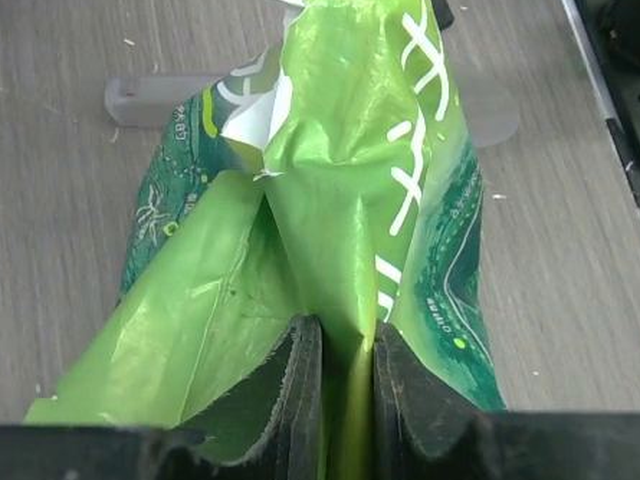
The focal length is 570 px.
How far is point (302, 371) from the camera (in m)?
0.104
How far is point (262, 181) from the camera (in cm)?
16.5
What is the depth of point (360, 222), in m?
0.139
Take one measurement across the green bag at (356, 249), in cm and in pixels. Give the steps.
Physical span ~ 14.1 cm
Edges: (155, 156), (477, 306)
Span in pixels = sqrt((477 - 155)**2 + (306 - 156)**2) = 355 px
